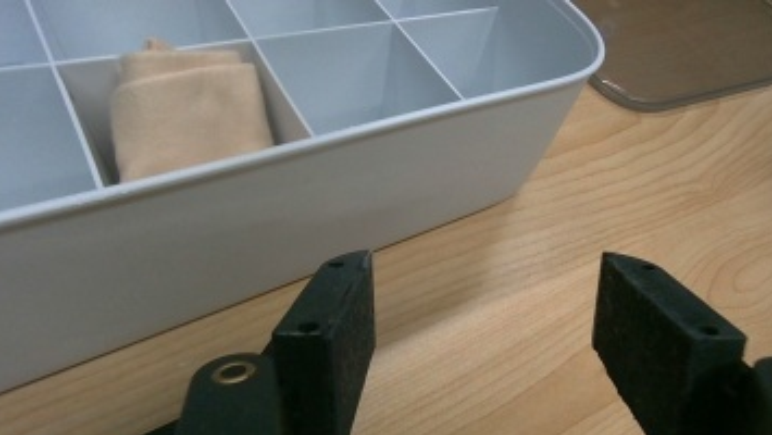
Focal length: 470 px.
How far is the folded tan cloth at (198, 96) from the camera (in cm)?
14.7
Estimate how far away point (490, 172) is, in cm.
19.6
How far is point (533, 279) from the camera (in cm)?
21.4
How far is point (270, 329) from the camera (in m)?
0.173
